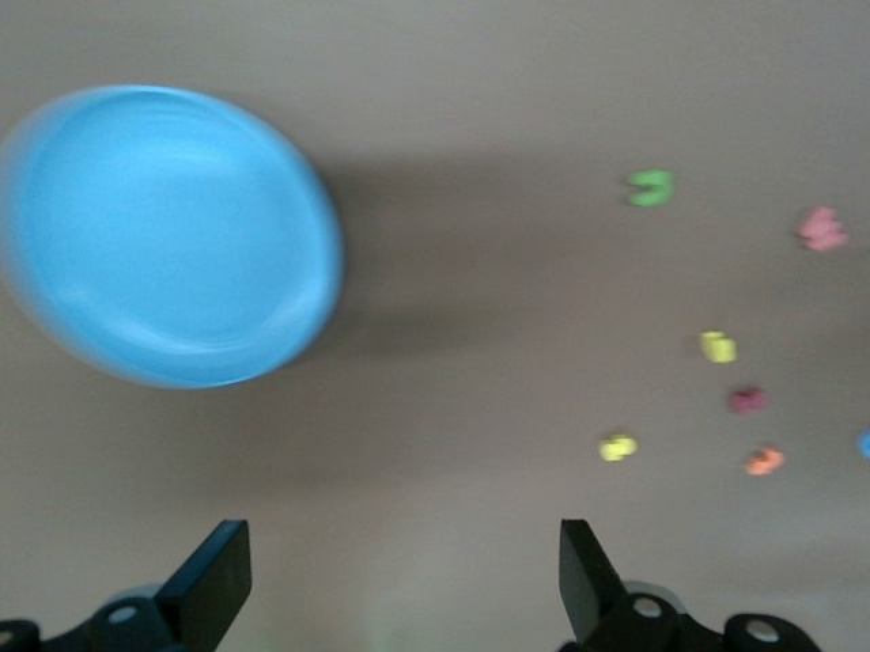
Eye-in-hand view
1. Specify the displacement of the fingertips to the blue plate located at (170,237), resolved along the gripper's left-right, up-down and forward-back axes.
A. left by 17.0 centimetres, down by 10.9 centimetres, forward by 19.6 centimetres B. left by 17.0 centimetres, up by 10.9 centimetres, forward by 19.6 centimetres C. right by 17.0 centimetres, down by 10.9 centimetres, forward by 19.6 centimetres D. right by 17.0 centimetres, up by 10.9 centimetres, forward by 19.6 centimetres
B
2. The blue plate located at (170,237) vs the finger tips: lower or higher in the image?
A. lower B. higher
B
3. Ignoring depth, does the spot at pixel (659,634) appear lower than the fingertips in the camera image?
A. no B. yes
B
